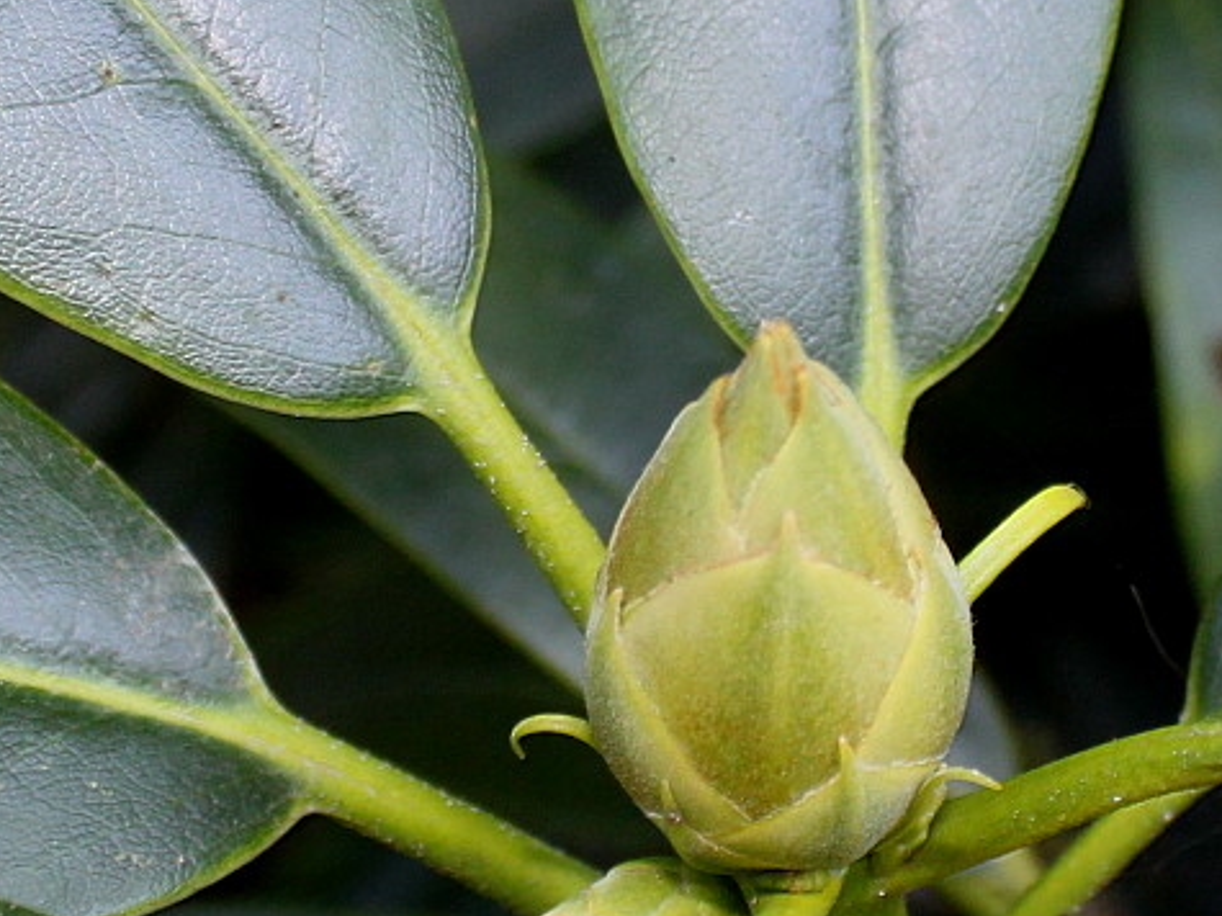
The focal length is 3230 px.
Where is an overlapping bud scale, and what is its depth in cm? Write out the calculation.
Pixel: (778, 629)
Edge pixels: (773, 865), (783, 325)
Apparent size = sqrt((783 - 773)**2 + (865 - 325)**2) = 540 px
Physical size ~ 2.5 cm
Distance = focal length * physical size / apparent size = 3230 * 2.5 / 540 = 15.0 cm
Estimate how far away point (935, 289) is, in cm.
18.3
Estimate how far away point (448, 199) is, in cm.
18.2
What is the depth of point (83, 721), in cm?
17.5
